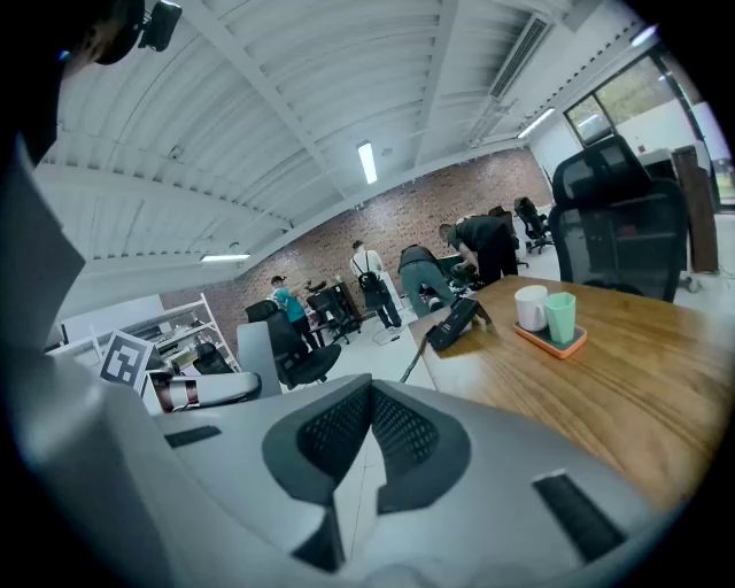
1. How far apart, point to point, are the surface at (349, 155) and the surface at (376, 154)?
Around 0.52 meters
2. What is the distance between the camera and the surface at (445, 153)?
Around 2.82 meters
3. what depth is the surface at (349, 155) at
Around 2.24 meters
